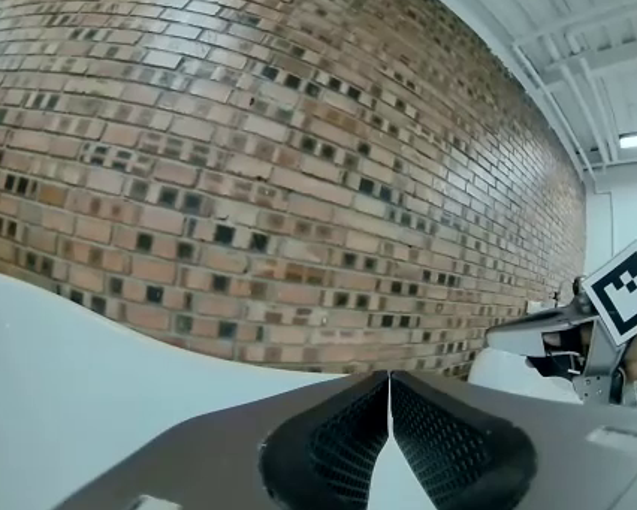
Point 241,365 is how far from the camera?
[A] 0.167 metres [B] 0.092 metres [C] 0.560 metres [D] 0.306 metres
C
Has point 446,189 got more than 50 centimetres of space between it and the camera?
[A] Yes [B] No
A
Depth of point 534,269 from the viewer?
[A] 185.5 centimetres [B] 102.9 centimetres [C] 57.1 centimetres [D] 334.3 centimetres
B
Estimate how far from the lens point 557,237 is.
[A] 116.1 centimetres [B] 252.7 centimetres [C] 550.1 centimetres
A
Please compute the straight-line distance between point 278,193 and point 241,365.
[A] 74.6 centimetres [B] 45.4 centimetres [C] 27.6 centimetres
B
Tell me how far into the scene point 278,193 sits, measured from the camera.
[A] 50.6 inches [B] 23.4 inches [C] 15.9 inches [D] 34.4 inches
B
